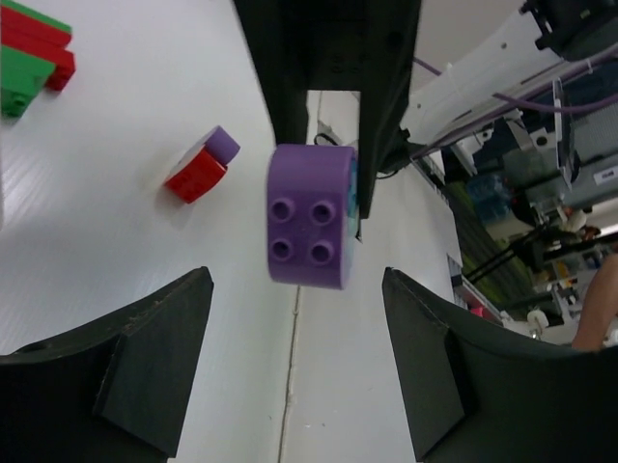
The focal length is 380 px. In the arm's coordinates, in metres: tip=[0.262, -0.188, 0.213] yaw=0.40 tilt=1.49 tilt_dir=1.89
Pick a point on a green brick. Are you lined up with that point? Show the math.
Green brick: at (54, 21)
Going straight down, the gripper lands at: (94, 372)
Error right in the image ~ -0.126 m
Error up in the image ~ 0.263 m
Image right, in the arm's axes = (cos(yaw), sin(yaw)) = (cos(0.40), sin(0.40)) = (0.921, 0.389)
Image up, in the arm's axes = (-sin(yaw), cos(yaw)) = (-0.389, 0.921)
Move = error right * image right + error up * image up = -0.126 * (0.921, 0.389) + 0.263 * (-0.389, 0.921) = (-0.218, 0.193) m
Target = tip + move = (0.262, -0.188) + (-0.218, 0.193) = (0.044, 0.005) m
Distance to move = sqrt((-0.218)**2 + 0.193**2) = 0.291 m
Lined up (within 0.02 m)? 0.291 >= 0.02, so no
